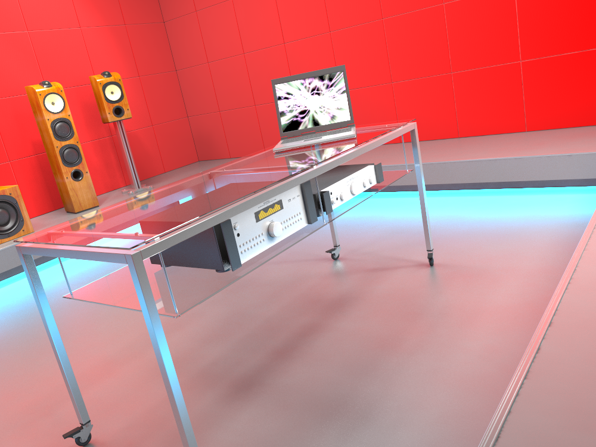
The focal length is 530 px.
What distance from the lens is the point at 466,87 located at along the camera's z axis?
3980mm

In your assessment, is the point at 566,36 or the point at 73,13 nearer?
the point at 566,36

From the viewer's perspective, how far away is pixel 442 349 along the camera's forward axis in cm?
180

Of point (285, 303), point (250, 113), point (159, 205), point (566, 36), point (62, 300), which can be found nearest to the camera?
point (159, 205)

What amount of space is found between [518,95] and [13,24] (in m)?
4.03

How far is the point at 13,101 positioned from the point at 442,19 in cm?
348

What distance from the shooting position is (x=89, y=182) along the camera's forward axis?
4.32 m

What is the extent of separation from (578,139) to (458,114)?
993mm

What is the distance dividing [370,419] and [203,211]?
2.51 ft

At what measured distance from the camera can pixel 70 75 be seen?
4.74m

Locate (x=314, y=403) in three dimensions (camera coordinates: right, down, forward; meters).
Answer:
(0.05, 0.56, 1.65)

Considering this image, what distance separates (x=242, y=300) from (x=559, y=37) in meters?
2.75

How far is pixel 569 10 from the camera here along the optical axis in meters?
3.43

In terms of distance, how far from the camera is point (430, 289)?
2250 millimetres

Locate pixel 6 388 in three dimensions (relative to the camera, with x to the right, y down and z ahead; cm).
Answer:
(-119, 67, 216)

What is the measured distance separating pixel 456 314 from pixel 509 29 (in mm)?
2534

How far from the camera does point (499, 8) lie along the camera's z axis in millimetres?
3671

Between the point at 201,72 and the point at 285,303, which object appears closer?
the point at 285,303

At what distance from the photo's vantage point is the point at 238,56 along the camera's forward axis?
514 cm

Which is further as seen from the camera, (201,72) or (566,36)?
(201,72)

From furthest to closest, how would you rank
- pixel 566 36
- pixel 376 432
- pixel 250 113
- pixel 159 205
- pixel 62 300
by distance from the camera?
1. pixel 250 113
2. pixel 566 36
3. pixel 62 300
4. pixel 159 205
5. pixel 376 432

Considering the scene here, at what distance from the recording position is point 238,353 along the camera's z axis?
2049mm

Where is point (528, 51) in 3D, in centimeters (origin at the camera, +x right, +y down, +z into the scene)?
(160, -119, 365)
